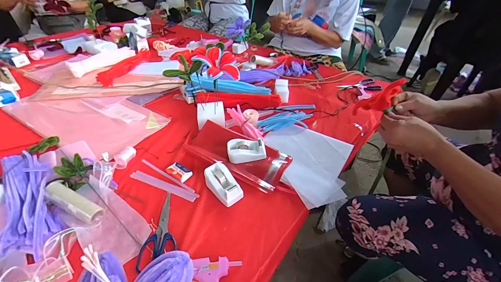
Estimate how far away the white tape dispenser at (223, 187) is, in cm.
55.0
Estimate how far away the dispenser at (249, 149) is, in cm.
62.5
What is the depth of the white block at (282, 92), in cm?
88.0
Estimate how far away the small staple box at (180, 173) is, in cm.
59.5
